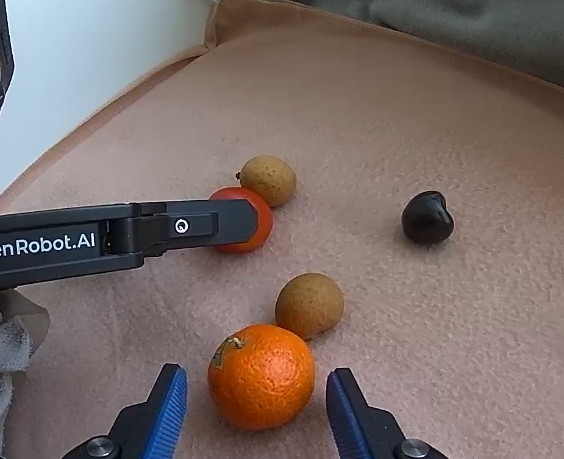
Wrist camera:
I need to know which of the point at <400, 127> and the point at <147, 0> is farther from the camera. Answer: the point at <147, 0>
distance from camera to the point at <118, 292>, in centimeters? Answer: 17.7cm
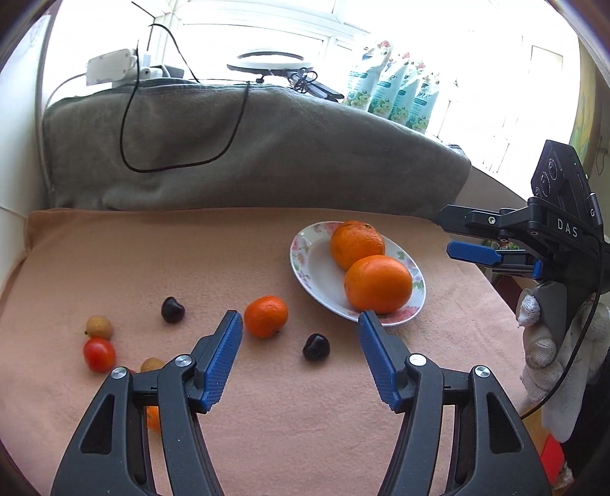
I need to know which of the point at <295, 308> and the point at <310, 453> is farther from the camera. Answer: the point at <295, 308>
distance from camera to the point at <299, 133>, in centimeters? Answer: 28.7cm
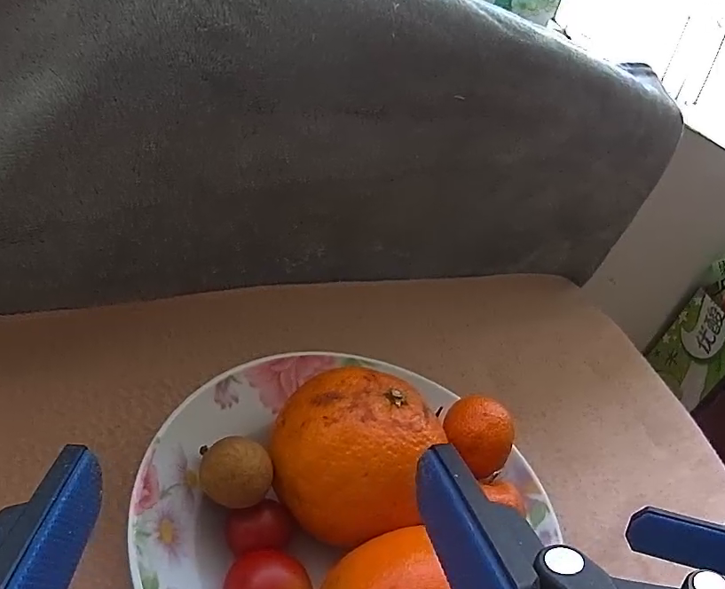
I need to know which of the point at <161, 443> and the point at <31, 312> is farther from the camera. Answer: the point at <31, 312>
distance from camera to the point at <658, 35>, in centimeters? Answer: 149.2cm
